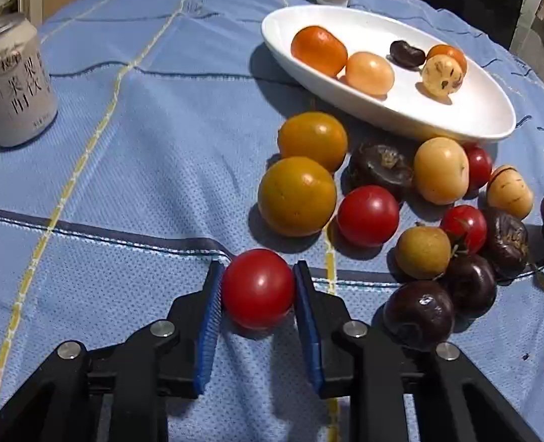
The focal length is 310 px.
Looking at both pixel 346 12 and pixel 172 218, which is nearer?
pixel 172 218

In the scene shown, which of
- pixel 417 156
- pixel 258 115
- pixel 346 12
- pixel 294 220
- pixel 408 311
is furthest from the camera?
pixel 346 12

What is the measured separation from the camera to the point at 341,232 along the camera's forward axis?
158 millimetres

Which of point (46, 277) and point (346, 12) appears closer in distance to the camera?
point (46, 277)

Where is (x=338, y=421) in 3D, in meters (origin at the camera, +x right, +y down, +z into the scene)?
(0.027, 0.081, 0.104)

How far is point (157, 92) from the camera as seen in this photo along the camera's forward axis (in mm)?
209

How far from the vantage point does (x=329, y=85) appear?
176mm

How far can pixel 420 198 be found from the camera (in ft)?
0.588

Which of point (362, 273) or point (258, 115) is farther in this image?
point (258, 115)

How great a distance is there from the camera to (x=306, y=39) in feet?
0.659

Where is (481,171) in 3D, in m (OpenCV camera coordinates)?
(0.144, -0.031, 0.173)

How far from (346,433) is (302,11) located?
35.9 cm

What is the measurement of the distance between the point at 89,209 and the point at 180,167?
0.058m

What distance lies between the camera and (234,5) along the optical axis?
0.363 m

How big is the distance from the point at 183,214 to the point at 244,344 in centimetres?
7.2

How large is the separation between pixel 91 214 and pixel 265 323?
109mm

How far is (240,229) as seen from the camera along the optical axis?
0.497ft

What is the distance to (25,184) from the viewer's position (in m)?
0.151

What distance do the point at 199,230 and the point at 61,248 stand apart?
75mm

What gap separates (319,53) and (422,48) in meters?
0.202

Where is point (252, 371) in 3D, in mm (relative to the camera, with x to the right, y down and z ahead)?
(-7, 59, 111)

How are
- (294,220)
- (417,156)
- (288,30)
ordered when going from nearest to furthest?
(294,220) → (417,156) → (288,30)

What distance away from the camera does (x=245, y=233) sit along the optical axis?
151 mm
